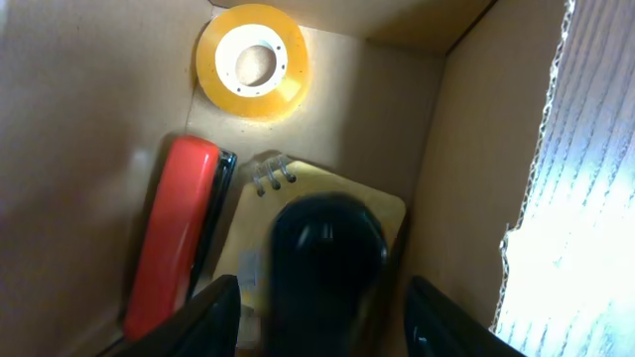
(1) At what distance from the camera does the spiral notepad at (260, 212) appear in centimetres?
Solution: Roughly 16 centimetres.
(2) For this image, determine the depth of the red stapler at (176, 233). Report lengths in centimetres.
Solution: Roughly 14 centimetres.
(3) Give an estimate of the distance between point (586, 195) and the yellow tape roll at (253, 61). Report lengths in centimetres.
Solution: Roughly 19 centimetres.
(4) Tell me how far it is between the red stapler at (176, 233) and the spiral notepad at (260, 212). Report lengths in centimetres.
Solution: Roughly 4 centimetres.
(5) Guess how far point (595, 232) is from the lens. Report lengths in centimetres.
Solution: Roughly 17 centimetres.
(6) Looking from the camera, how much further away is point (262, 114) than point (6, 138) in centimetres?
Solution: Roughly 7 centimetres.
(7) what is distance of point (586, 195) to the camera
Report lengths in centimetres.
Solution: Roughly 17 centimetres.
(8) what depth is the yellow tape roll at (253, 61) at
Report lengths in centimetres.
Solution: Roughly 17 centimetres.
